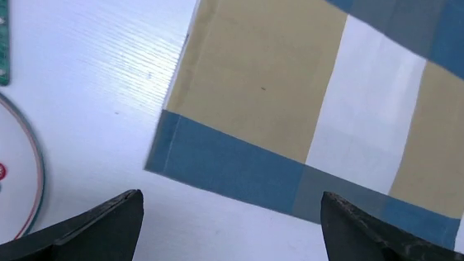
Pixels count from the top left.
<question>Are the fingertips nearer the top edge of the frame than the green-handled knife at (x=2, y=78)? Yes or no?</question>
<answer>no</answer>
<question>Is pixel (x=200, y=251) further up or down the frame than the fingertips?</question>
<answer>down</answer>
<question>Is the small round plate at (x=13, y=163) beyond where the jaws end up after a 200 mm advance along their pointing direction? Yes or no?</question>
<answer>no</answer>
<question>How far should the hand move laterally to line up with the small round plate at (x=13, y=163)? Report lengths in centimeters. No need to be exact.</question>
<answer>left by 22 cm</answer>
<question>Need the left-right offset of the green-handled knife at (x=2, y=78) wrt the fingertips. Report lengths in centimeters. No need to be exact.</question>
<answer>left by 22 cm</answer>
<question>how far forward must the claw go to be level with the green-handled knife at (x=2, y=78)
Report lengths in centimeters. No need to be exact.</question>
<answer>approx. 16 cm</answer>
